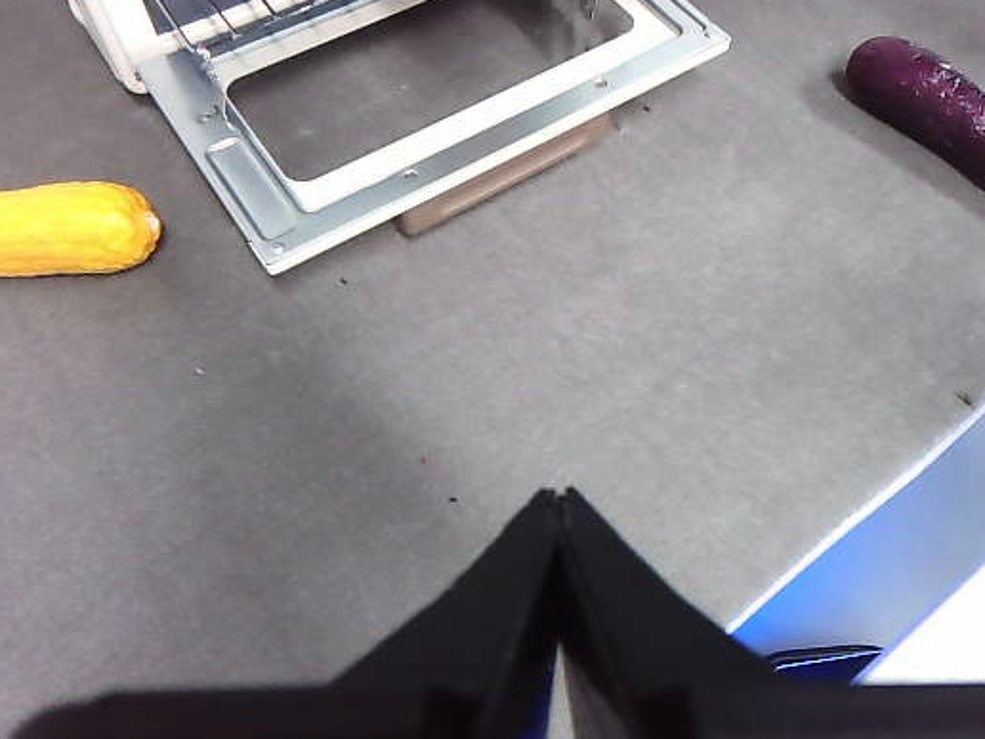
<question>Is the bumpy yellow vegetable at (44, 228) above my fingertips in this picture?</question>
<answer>Yes.</answer>
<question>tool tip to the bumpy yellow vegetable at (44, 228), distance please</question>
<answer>39.5cm, roughly.</answer>
